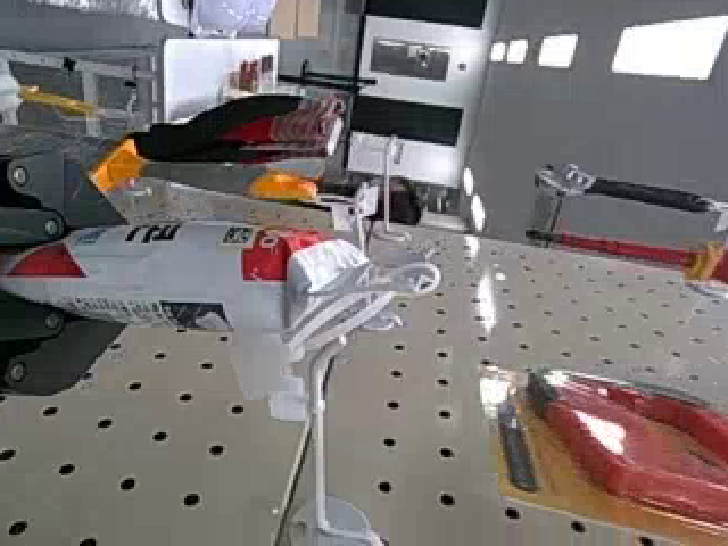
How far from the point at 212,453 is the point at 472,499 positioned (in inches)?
4.87

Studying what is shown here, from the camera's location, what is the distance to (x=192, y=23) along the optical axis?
1369 millimetres

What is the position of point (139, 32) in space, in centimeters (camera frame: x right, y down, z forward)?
(-103.6, -111.0, 220.0)

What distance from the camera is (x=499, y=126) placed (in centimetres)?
436.3

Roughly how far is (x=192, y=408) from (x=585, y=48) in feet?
11.86

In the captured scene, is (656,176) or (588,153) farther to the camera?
(588,153)

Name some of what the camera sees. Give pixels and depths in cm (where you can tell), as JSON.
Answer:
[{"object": "hook", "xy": [319, 419], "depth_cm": 17.1}, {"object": "tube", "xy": [174, 267]}]

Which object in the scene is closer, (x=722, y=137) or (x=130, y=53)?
(x=130, y=53)

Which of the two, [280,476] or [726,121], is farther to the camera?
[726,121]

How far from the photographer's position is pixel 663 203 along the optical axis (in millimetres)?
454

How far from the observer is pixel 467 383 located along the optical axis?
309 millimetres

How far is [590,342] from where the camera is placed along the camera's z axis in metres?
0.37

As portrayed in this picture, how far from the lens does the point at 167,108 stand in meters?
1.44

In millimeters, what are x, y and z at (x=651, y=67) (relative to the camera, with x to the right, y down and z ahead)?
(1458, -1050, 2587)

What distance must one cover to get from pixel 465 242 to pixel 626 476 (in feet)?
1.28

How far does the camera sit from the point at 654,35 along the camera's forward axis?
2.59 metres

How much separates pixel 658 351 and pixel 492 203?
13.523 ft

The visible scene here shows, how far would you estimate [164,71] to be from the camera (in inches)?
54.50
